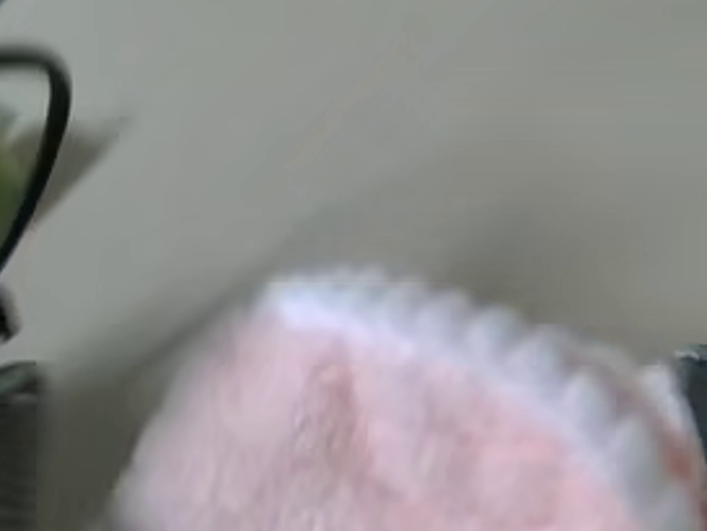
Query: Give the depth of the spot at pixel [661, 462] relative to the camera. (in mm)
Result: 105 millimetres, roughly.
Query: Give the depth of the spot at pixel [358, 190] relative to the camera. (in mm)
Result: 300 millimetres, roughly.
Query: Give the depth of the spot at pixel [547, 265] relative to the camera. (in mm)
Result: 234 millimetres, roughly.
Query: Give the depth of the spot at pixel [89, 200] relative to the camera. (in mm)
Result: 408 millimetres, roughly.
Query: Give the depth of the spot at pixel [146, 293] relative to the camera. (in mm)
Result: 328 millimetres, roughly.
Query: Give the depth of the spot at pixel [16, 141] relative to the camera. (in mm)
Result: 486 millimetres, roughly.
